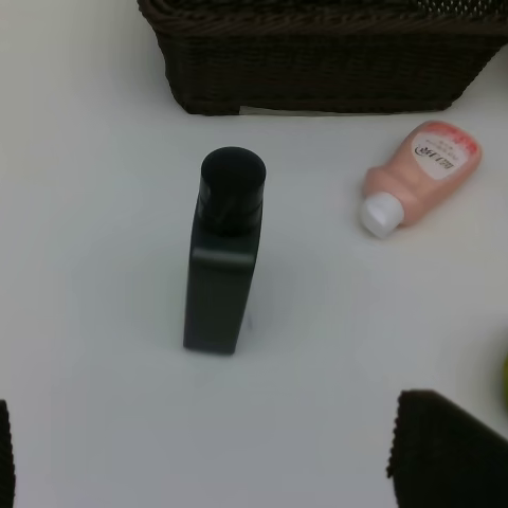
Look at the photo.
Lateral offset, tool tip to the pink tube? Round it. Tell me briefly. Just about 0.17 meters to the right.
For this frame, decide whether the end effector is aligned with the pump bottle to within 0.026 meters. No
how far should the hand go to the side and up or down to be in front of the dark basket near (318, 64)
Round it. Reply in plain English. Needs 0.10 meters to the right and 0.02 meters up to point at the dark basket.
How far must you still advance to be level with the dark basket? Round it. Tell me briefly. About 0.40 meters, forward only.
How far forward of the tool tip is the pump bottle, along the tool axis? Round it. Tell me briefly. 0.19 meters from the fingertips.
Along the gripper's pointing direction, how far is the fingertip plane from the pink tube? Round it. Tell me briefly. Approx. 0.35 meters.
